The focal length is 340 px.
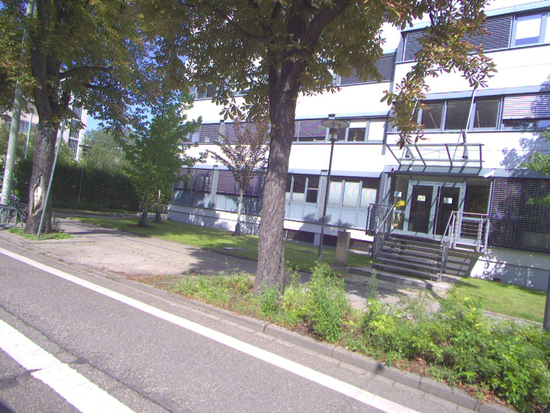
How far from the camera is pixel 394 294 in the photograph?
26.5 ft

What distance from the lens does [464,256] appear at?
13.2 metres

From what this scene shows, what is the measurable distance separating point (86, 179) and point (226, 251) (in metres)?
18.5

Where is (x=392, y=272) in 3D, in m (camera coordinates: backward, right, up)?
(-10.97, 3.85, -2.07)

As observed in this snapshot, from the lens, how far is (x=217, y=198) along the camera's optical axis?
2299cm

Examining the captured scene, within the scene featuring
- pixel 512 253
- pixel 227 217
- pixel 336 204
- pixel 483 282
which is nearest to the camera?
pixel 483 282

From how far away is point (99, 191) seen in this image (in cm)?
2612

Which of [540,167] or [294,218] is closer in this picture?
[540,167]

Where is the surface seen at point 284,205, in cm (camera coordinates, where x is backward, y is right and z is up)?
(-582, 17, 1)

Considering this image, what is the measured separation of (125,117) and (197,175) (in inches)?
497

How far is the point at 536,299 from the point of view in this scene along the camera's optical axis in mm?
9043

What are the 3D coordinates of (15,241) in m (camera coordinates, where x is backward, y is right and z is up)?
(-9.09, -6.85, -0.90)

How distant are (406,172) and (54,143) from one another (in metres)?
13.2

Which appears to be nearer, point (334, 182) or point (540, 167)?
point (540, 167)

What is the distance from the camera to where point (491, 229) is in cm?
1286

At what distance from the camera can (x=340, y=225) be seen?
18081mm

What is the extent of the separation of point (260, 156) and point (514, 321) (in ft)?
53.7

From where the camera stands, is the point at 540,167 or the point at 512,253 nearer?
the point at 540,167

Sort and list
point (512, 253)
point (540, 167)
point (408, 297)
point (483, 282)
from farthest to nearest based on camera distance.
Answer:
1. point (512, 253)
2. point (483, 282)
3. point (540, 167)
4. point (408, 297)

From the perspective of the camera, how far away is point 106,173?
26.4m

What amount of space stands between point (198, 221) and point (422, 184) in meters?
15.0

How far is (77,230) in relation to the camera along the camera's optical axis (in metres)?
13.0

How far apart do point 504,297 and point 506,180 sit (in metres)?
5.80
